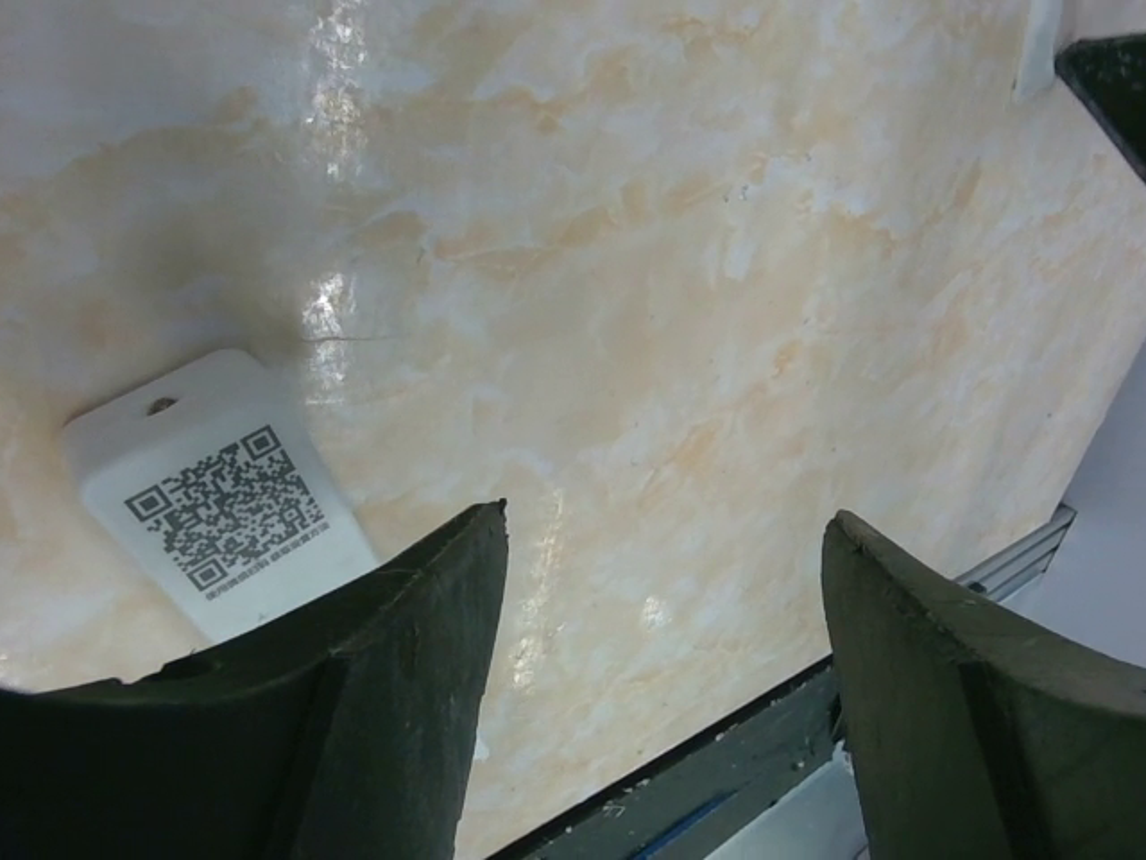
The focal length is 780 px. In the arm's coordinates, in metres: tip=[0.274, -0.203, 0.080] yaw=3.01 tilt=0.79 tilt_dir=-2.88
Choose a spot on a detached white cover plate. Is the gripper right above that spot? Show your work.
Detached white cover plate: pixel (210, 491)
Where the gripper would land: (469, 394)
Offset right in the picture ≈ -0.062 m
Offset up in the picture ≈ 0.015 m, after correcting for the viewing angle (in raw pixels, the point is below the landing spot)
Picture right, in the arm's axes = (cos(yaw), sin(yaw)) = (cos(3.01), sin(3.01)) = (-0.991, 0.131)
Picture up, in the arm's axes = (-sin(yaw), cos(yaw)) = (-0.131, -0.991)
Move = offset right × picture right + offset up × picture up = -0.062 × (-0.991, 0.131) + 0.015 × (-0.131, -0.991) = (0.059, -0.023) m
Target = tip + move = (0.274, -0.203) + (0.059, -0.023) = (0.333, -0.226) m
Length of the move = √(0.059² + (-0.023)²) = 0.063 m
Lined up (within 0.02 m)? 0.063 ≥ 0.02, so no
